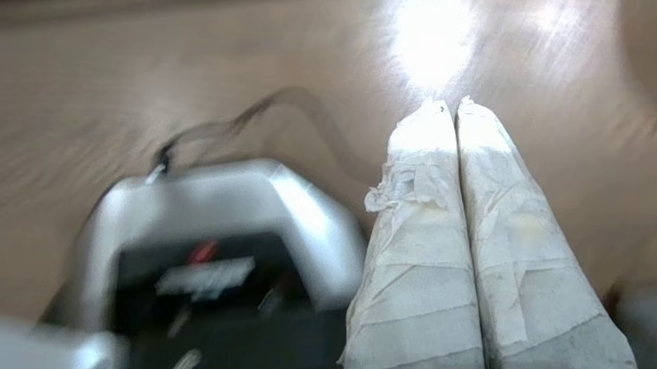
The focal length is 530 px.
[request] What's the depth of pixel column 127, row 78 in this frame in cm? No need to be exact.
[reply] 108 cm
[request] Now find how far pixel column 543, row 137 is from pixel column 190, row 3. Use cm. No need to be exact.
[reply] 72 cm
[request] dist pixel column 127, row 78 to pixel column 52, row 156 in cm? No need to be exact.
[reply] 22 cm
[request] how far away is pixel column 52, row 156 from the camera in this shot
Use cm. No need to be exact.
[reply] 112 cm
